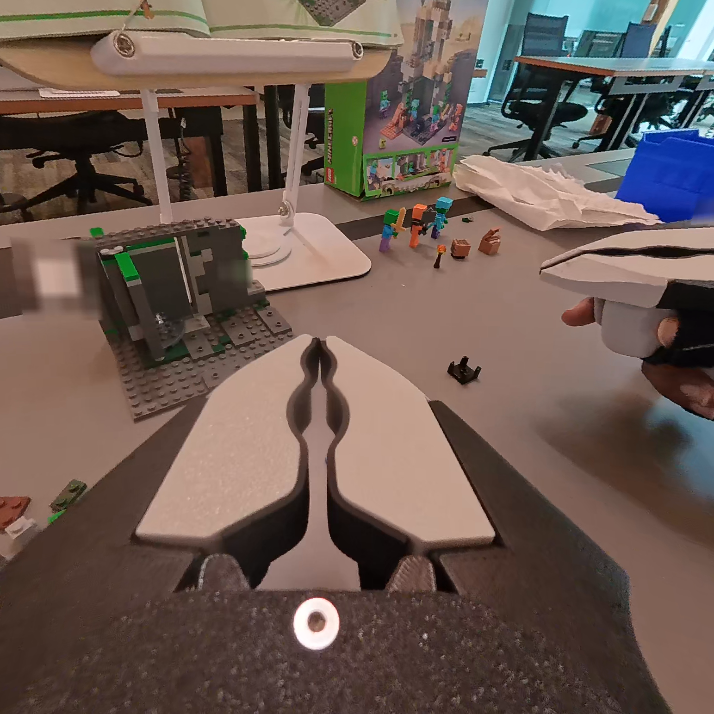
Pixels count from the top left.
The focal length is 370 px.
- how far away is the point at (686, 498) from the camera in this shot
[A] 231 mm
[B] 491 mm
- [A] 231 mm
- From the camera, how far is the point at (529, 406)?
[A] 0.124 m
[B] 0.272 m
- [B] 0.272 m
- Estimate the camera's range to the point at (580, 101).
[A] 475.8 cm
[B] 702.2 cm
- [A] 475.8 cm
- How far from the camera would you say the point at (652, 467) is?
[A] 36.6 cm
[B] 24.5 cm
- [B] 24.5 cm
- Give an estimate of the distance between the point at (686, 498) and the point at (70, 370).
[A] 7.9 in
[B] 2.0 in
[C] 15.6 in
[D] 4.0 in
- [C] 15.6 in
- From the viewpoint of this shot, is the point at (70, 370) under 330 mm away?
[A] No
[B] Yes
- [B] Yes
